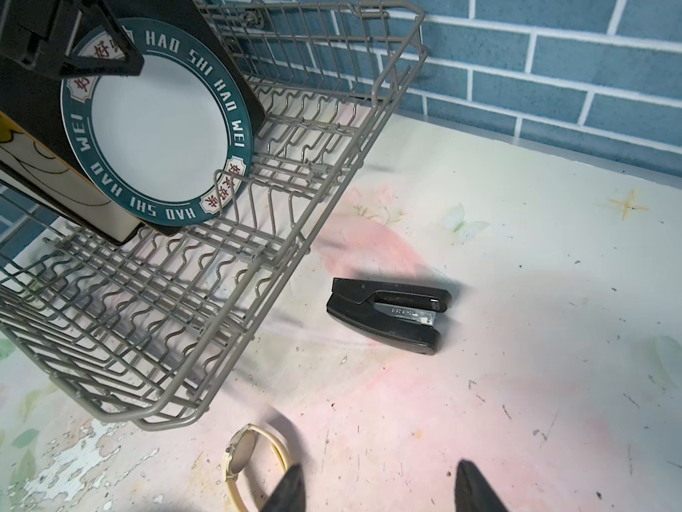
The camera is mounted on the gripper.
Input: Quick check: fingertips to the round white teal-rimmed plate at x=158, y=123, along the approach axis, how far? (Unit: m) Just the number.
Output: 0.305
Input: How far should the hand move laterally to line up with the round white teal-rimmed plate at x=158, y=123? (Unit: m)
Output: 0.218 left
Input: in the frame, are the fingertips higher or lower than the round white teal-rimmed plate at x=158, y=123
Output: lower
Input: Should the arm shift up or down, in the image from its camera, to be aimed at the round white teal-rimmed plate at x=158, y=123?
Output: up
